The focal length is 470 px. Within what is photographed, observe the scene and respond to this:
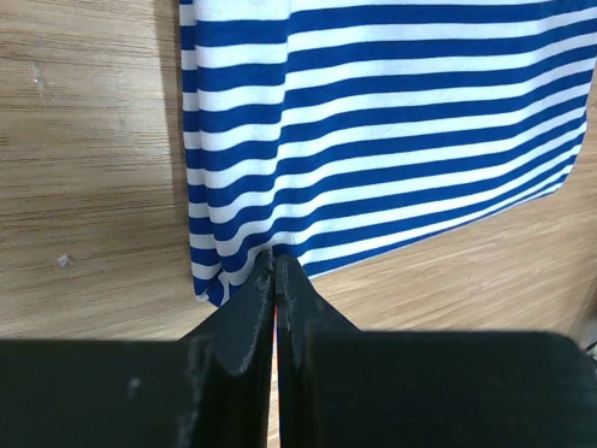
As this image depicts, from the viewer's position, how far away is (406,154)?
16.9 cm

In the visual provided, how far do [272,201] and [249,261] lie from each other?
0.019 meters

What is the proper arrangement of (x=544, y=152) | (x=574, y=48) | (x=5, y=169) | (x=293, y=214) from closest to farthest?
1. (x=5, y=169)
2. (x=293, y=214)
3. (x=574, y=48)
4. (x=544, y=152)

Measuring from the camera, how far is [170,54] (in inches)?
4.25

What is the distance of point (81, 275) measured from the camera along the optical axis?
11.7cm

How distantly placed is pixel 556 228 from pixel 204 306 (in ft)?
0.828

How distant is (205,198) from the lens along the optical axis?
0.126 metres

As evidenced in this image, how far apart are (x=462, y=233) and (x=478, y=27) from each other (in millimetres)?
101

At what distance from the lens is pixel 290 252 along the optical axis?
0.501 feet

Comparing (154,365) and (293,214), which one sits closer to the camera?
(154,365)

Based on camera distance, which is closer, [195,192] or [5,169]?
[5,169]

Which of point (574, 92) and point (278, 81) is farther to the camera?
point (574, 92)

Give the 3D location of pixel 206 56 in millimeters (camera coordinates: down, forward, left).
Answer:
(-38, 104, 21)

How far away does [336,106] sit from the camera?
0.140 metres

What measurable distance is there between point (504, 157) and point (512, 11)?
6.3 cm

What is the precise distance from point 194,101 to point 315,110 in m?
0.038

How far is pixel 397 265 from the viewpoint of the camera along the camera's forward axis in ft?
0.676

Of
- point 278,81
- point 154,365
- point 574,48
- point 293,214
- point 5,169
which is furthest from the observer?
point 574,48

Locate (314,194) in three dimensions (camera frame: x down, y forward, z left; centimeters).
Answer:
(-0.9, 14.9, -0.5)

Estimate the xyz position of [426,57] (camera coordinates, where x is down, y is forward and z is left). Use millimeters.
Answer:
(-55, 154, -42)

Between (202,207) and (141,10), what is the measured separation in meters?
0.051

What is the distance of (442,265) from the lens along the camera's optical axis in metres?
0.232

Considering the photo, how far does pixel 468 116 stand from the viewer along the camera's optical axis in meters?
0.181
